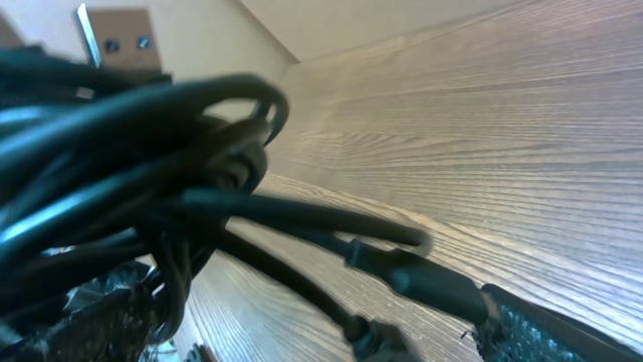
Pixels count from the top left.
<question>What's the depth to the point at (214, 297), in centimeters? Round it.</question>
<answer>Its depth is about 67 centimeters.</answer>
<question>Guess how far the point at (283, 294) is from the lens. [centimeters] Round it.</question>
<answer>Somewhere near 53 centimeters.</answer>
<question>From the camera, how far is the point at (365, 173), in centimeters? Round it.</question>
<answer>Depth: 55 centimeters.</answer>
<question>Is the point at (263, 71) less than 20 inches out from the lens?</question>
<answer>Nope</answer>
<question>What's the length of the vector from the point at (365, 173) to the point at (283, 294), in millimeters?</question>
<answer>~240 millimeters</answer>
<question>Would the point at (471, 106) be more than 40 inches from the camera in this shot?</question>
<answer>Nope</answer>
